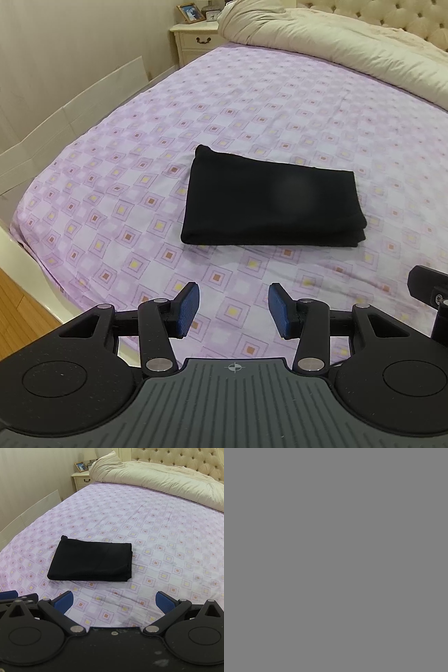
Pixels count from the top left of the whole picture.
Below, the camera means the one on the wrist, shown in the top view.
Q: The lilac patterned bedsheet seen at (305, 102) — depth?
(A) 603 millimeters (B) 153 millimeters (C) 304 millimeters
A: A
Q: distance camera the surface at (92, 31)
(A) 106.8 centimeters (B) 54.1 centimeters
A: A
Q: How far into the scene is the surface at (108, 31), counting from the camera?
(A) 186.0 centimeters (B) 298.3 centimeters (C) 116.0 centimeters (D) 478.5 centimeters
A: C
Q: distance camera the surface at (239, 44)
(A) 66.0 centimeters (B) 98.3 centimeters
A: B
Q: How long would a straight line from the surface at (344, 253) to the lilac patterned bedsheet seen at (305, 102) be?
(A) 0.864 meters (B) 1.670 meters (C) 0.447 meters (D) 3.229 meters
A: C
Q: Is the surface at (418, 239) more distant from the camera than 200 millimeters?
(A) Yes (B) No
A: A
